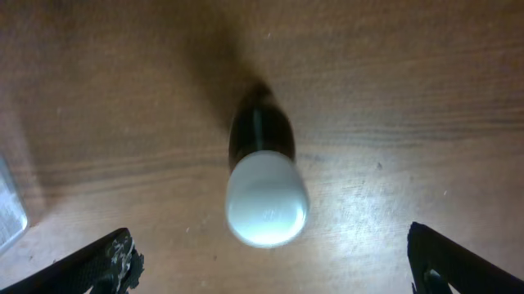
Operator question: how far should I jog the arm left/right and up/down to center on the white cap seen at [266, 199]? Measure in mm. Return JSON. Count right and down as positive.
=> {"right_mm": 2, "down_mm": -19}
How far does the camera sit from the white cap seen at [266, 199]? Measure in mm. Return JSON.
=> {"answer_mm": 88}
